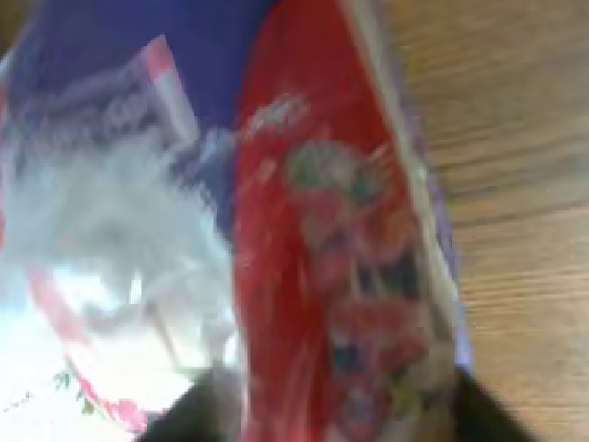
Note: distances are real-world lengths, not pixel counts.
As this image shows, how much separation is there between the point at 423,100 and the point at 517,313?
0.074 metres

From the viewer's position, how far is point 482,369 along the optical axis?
0.161 meters

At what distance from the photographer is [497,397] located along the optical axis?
0.540 feet

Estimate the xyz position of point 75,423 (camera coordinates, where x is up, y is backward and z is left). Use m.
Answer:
(-0.095, -0.233, 0.102)

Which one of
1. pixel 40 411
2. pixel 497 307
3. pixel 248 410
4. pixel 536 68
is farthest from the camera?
pixel 40 411

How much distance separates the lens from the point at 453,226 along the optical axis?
14.0 centimetres

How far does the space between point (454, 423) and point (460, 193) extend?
7.6 cm

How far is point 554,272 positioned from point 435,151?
2.00 inches

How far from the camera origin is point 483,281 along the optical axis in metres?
0.145

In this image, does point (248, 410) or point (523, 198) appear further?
point (523, 198)

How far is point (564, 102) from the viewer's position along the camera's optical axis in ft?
0.370

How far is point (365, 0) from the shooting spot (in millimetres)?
117

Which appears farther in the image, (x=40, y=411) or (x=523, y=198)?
(x=40, y=411)

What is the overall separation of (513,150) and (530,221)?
2.2cm

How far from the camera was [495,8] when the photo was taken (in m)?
0.109

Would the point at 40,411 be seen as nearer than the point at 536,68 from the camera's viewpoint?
No

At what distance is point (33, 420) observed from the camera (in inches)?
8.87

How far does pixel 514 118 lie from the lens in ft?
0.390

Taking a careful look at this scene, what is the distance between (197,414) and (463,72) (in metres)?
0.100

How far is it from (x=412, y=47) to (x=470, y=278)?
7.2 centimetres

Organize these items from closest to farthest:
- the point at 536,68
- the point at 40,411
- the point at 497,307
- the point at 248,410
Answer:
the point at 248,410
the point at 536,68
the point at 497,307
the point at 40,411

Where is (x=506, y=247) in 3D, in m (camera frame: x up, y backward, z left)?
(-0.008, -0.137, -0.063)

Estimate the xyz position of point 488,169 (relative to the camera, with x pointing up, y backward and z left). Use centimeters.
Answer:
(1.4, -12.8, -5.4)
